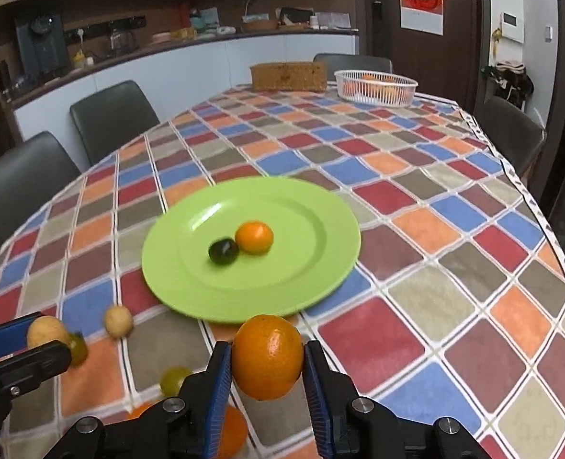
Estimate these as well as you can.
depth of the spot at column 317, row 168 44.1 cm
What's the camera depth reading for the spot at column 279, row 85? 93.9 cm
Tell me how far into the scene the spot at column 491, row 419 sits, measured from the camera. 14.3 cm
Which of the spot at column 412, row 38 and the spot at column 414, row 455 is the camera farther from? The spot at column 412, row 38
